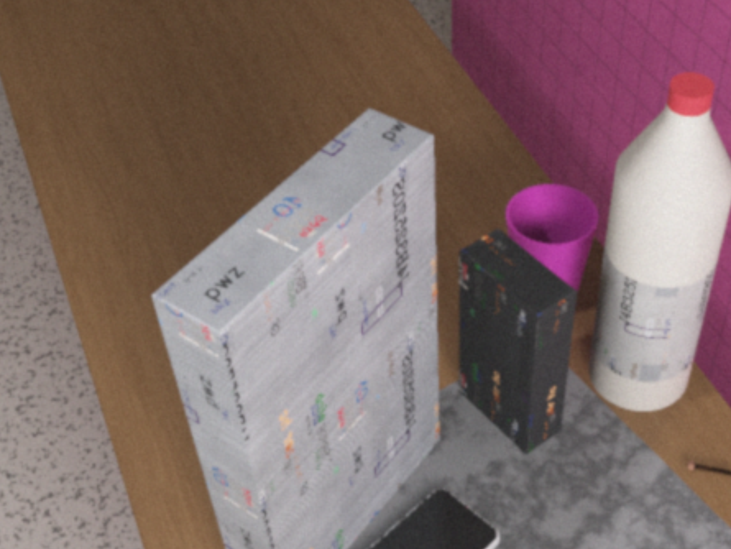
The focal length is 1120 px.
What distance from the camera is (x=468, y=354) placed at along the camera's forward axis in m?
0.94

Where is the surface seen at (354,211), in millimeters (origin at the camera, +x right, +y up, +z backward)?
(-7, 38, -679)

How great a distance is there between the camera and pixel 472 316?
0.90m

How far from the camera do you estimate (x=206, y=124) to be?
1286 millimetres

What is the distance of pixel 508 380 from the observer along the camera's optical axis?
903 millimetres

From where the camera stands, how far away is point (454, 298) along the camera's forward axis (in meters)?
1.07

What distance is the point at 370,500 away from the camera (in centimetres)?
88.5

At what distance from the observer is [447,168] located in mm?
1208

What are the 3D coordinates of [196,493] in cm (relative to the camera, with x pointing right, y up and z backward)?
(-14.1, -18.3, -93.5)

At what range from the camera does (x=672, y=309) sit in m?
0.87

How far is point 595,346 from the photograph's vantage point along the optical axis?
960 mm
